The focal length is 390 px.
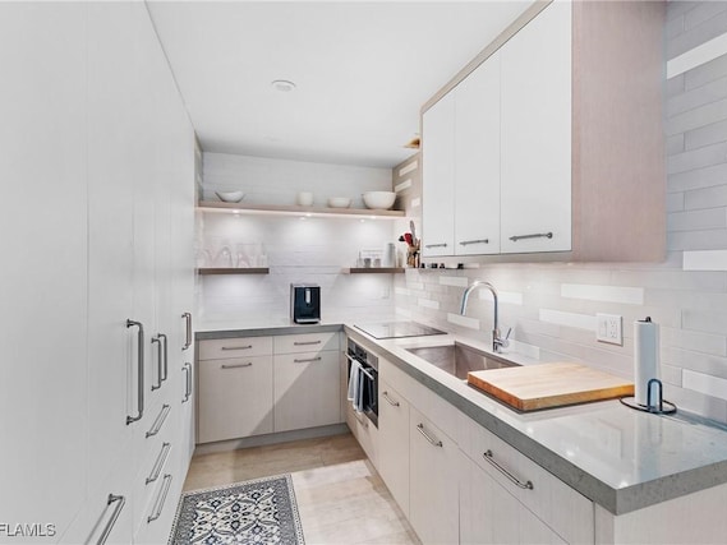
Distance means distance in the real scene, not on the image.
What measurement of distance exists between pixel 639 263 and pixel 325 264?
2.68 metres

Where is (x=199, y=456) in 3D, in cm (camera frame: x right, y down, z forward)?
(-120, 135, 289)

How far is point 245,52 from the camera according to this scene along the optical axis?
1828 millimetres

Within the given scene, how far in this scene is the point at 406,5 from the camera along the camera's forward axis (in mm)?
1494

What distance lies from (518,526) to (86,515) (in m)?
1.15

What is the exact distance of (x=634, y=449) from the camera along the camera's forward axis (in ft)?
3.31

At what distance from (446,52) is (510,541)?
197 cm

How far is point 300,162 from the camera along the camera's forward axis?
3.65m

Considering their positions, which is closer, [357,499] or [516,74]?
[516,74]

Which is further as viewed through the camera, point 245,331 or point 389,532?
point 245,331

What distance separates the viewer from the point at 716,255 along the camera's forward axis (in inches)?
47.3

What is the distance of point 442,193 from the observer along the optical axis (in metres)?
2.09

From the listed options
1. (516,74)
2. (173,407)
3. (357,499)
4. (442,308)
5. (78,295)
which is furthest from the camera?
(442,308)

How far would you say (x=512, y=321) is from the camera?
83.3 inches

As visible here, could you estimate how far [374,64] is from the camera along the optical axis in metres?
1.91

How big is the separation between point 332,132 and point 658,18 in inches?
78.2

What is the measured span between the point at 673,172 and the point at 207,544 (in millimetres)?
2643

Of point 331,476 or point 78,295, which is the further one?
point 331,476

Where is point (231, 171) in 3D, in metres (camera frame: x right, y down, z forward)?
(-1.16, -0.89, 3.46)

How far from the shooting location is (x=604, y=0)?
4.18ft

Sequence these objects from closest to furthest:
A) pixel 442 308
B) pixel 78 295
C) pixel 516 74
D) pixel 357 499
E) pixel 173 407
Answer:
pixel 78 295 < pixel 516 74 < pixel 173 407 < pixel 357 499 < pixel 442 308

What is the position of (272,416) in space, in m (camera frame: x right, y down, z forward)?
(-0.69, 1.11, 3.00)

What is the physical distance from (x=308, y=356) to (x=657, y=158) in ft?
8.27
